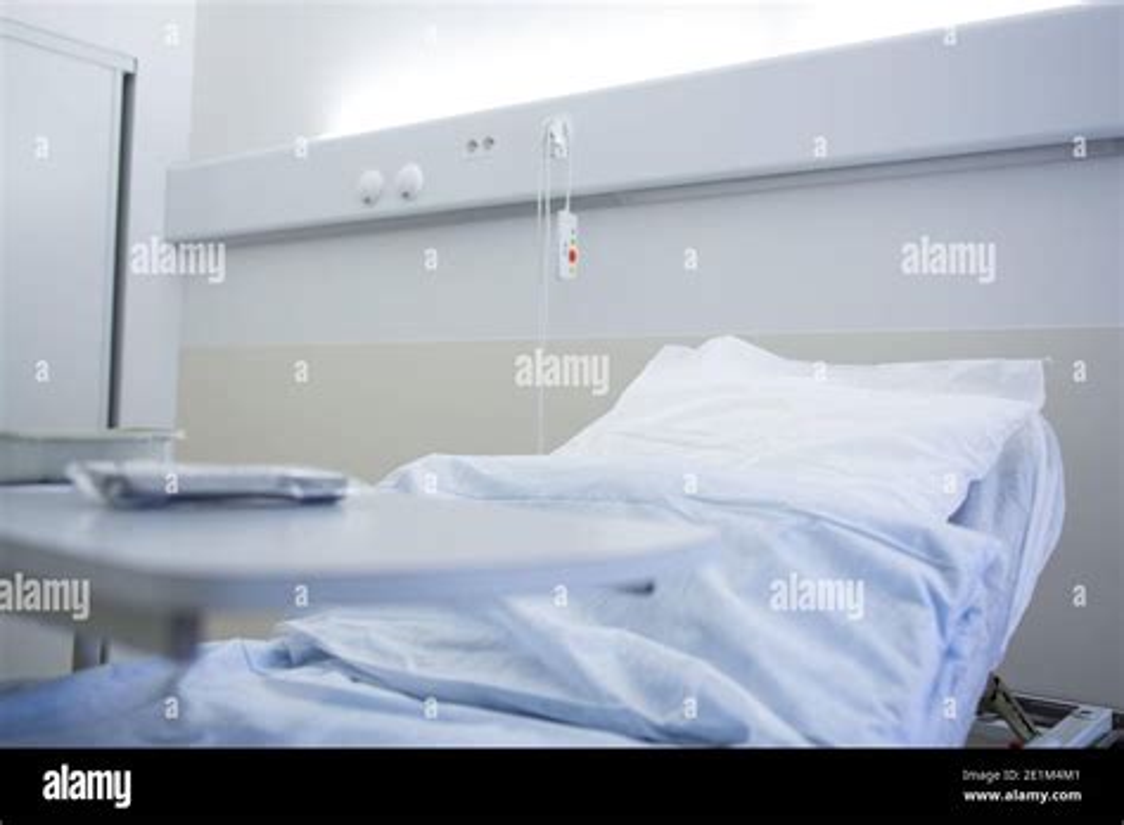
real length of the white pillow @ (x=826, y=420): 0.68 m.
